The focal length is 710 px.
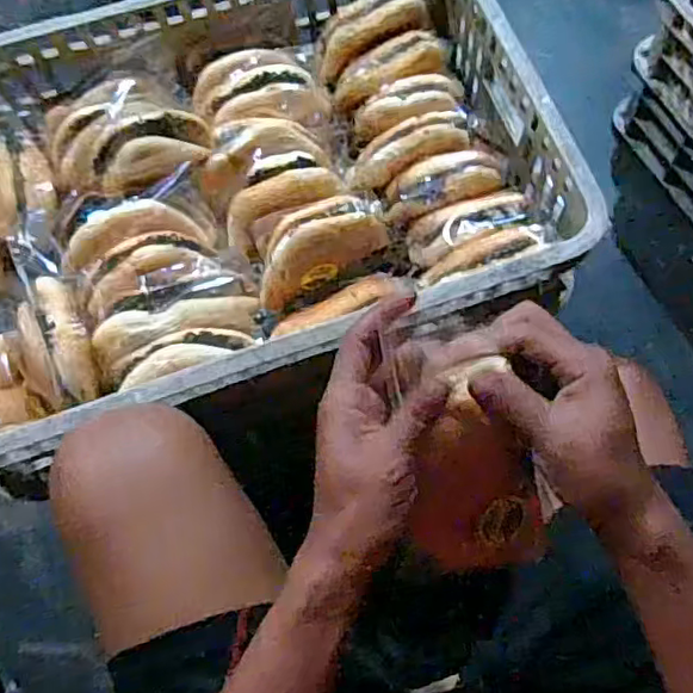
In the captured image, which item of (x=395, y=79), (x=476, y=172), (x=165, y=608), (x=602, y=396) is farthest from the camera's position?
(x=395, y=79)

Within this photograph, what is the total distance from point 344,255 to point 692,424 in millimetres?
551

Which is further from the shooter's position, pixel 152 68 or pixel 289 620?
pixel 152 68

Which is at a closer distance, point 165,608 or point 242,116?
point 165,608

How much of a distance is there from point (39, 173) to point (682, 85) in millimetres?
790

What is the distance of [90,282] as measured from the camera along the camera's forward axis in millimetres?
701

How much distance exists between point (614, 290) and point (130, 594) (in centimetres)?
75.3

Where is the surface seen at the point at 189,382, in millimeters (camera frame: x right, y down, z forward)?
(-125, 28, 586)

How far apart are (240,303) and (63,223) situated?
8.01 inches

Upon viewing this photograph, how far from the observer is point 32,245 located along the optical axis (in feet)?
2.295

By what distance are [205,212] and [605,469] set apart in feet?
1.625

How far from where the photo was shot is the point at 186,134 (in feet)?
2.303

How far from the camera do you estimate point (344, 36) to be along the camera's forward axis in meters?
0.737

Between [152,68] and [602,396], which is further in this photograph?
[152,68]

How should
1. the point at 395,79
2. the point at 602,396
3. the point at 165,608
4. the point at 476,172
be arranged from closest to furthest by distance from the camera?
the point at 602,396 < the point at 165,608 < the point at 476,172 < the point at 395,79

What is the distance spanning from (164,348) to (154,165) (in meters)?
0.185

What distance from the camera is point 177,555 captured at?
1.712 ft

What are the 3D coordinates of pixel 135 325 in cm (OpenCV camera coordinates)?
(-18.9, -2.1, 66.3)

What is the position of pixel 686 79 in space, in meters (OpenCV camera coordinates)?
(0.448, -0.353, 0.885)

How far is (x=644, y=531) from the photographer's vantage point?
1.218ft

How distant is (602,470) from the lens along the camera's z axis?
0.360m

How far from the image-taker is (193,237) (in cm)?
72.4

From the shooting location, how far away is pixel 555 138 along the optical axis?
2.029ft
